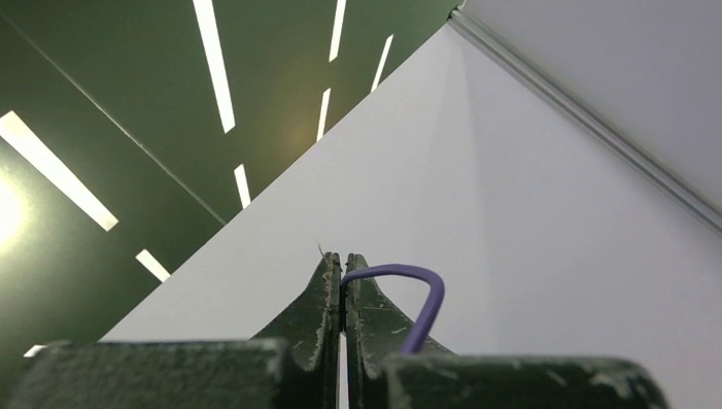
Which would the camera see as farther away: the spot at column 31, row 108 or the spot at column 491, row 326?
The spot at column 31, row 108

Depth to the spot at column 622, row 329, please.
803 mm

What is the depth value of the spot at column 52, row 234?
1023 mm

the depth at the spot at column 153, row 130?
1144 mm

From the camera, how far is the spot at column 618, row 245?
863 mm

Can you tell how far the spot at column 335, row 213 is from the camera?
794 mm

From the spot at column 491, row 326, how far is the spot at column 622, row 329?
247 mm

